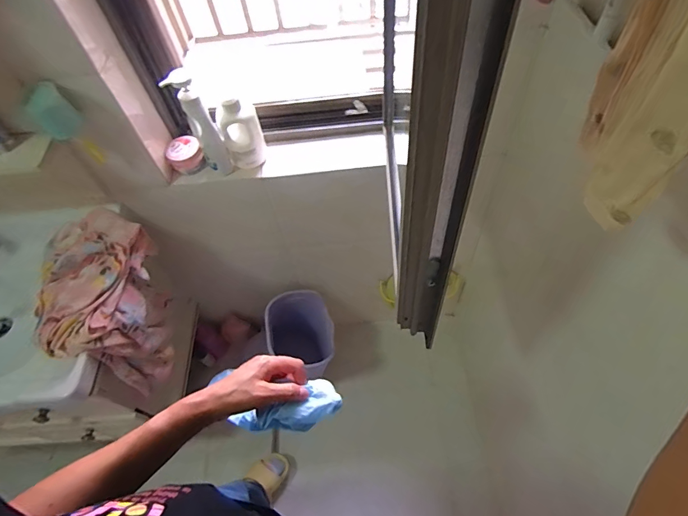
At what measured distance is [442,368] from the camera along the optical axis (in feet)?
5.58

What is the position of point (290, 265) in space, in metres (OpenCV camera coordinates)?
(-0.227, 0.030, 1.728)

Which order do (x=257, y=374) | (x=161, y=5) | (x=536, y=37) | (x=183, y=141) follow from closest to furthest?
(x=257, y=374) < (x=536, y=37) < (x=183, y=141) < (x=161, y=5)

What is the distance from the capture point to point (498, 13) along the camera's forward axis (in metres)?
0.27

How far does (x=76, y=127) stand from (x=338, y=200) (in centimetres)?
104.7

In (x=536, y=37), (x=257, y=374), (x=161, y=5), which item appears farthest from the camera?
(x=161, y=5)

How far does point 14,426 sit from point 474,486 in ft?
4.79

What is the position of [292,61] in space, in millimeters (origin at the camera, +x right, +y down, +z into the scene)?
(-181, -692, 1436)

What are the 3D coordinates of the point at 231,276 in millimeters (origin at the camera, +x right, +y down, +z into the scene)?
(-438, 71, 1588)

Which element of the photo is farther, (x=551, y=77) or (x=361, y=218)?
(x=361, y=218)

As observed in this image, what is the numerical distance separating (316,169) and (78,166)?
21.06 inches

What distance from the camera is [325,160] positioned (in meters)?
1.04

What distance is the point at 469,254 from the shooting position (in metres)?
1.45

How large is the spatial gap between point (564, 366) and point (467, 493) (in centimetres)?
91.7

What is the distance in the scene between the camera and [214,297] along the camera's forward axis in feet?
5.22

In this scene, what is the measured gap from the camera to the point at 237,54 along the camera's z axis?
1400 mm

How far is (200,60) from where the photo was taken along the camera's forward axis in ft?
4.60

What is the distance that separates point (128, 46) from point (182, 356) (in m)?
0.96

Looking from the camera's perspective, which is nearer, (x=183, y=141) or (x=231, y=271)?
(x=183, y=141)

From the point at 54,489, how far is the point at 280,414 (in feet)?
0.78

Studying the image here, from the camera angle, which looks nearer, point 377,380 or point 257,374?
point 257,374

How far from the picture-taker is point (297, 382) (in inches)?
20.86

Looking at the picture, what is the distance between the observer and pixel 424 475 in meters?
1.64
